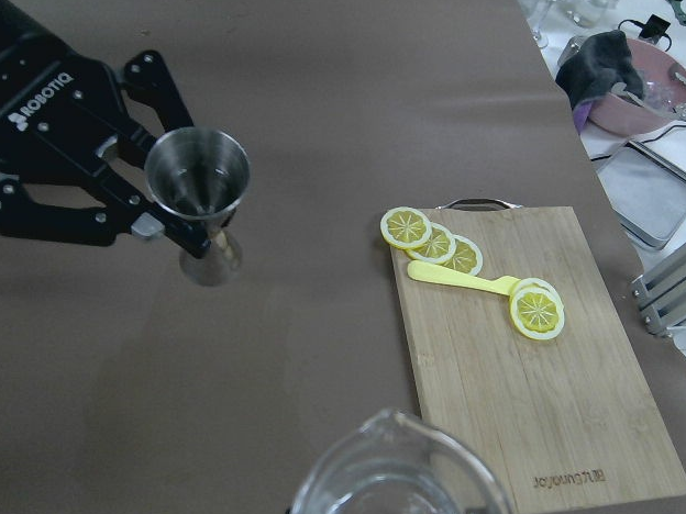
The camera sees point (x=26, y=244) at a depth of 52.9 cm.
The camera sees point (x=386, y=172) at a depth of 64.6 cm.
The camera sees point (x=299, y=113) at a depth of 68.2 cm.
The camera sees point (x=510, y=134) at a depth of 71.2 cm.
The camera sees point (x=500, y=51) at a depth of 81.4 cm.
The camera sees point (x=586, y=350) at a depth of 52.7 cm.
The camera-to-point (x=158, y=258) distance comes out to 54.0 cm.
